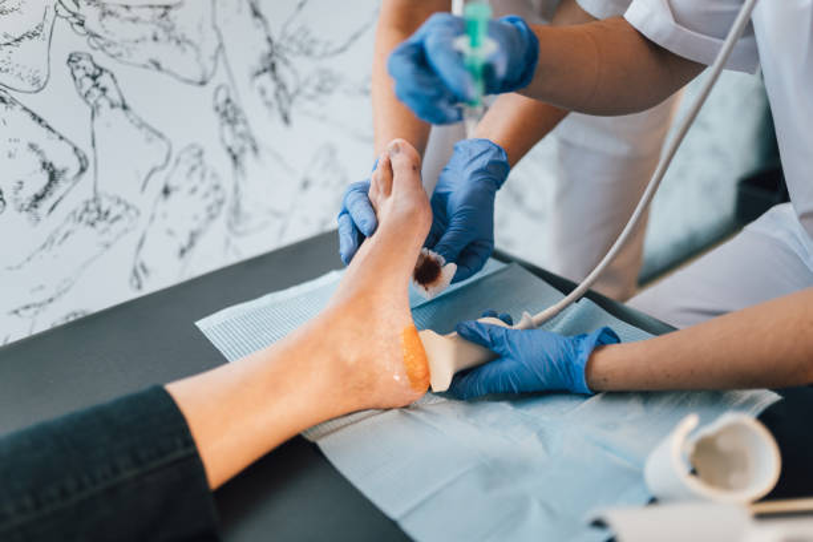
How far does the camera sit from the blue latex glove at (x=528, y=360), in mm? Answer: 786 mm
